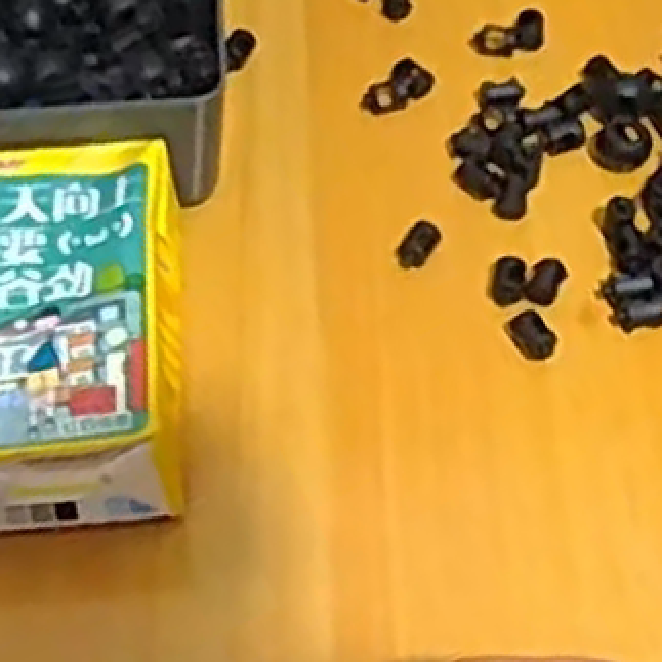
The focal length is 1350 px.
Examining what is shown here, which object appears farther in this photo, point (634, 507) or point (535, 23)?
point (535, 23)

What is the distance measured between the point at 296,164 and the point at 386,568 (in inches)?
5.90

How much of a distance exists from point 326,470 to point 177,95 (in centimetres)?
11.7

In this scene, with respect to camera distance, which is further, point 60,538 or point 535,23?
point 535,23

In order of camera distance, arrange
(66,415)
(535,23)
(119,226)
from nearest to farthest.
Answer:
1. (66,415)
2. (119,226)
3. (535,23)

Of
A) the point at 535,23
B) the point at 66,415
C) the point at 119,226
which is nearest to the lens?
the point at 66,415

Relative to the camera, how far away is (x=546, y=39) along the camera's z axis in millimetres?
478

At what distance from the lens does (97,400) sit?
13.42 inches

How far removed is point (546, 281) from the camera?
40.5cm

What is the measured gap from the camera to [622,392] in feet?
1.27

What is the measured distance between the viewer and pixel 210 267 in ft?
1.38

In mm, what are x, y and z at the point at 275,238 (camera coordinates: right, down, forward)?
(-17, -29, 427)

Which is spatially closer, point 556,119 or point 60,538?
point 60,538

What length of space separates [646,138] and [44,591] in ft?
0.77

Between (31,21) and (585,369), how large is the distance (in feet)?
0.70

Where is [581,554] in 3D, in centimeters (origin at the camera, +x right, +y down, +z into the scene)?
(6.7, 6.0, 35.9)

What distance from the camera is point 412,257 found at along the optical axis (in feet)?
1.38

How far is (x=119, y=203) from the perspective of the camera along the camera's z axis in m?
0.38

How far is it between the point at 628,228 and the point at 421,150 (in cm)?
7.5

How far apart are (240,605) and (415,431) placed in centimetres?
7.0

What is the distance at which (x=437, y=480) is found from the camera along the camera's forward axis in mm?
373

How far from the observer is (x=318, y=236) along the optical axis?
42.8 centimetres

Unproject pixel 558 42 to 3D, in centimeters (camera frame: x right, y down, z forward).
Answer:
(8.1, -10.2, 47.7)
